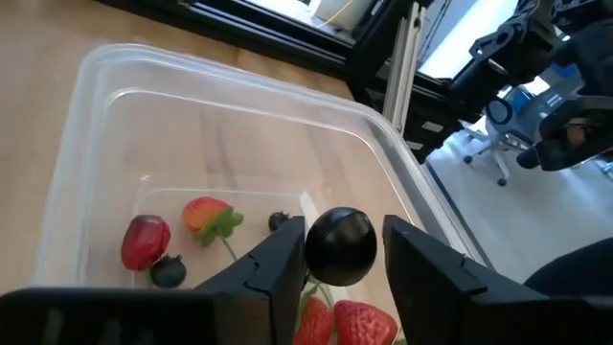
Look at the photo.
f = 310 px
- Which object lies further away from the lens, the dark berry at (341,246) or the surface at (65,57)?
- the surface at (65,57)
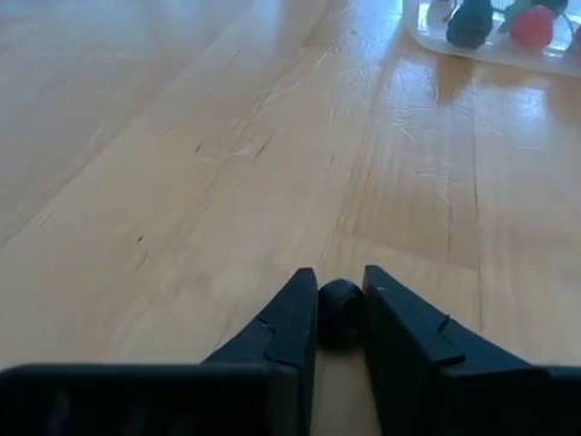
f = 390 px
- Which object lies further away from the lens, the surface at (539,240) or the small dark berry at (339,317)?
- the surface at (539,240)
